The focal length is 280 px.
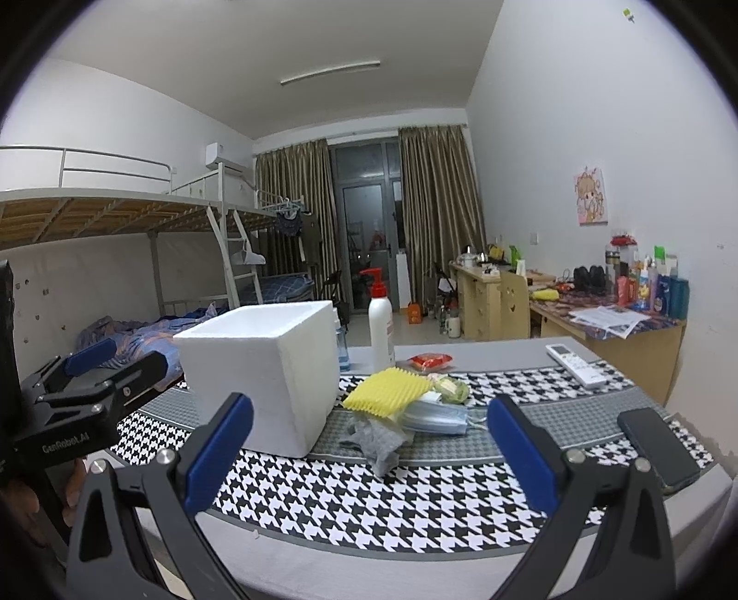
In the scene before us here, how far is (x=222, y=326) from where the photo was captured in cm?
37.9

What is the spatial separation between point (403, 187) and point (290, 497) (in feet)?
13.081

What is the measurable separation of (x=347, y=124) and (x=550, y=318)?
161.21 inches

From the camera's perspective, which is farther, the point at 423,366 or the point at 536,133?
the point at 536,133

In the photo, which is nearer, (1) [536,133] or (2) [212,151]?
(1) [536,133]

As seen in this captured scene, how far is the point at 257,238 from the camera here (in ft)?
13.498

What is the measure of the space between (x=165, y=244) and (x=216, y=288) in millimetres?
953

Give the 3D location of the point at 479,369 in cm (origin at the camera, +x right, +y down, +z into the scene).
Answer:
(21.0, 10.4, 50.8)

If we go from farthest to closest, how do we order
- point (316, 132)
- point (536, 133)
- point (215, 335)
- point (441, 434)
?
point (316, 132)
point (536, 133)
point (441, 434)
point (215, 335)

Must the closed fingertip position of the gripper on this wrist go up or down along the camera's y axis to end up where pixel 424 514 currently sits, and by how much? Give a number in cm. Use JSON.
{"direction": "down", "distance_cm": 15.0}

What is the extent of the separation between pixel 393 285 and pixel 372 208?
1182 mm

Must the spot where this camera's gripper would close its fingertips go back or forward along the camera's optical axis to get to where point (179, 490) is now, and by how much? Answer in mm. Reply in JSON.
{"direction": "back", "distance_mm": 75}

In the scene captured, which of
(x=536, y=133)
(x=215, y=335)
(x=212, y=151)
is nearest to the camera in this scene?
(x=215, y=335)

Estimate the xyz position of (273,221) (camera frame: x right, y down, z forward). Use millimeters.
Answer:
(-1166, -1133, 3181)

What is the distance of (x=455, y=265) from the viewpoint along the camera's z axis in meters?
3.052

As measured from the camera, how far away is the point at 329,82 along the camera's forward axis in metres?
2.551

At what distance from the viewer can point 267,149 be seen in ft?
12.522

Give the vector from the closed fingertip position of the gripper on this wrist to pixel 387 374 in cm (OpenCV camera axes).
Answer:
(2.2, 4.1, 23.6)

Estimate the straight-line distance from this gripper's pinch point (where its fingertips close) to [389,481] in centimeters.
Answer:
19.7

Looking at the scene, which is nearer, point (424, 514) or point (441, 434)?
point (424, 514)

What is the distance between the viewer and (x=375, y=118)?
3502 millimetres

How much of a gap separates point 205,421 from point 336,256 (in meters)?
3.825

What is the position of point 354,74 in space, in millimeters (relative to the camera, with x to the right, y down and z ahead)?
(-171, -2823, 2421)

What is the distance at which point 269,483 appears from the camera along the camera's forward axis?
263 mm

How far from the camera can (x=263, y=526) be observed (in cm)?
20.1

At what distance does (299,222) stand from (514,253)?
2370mm

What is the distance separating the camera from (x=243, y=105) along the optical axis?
2.673 metres
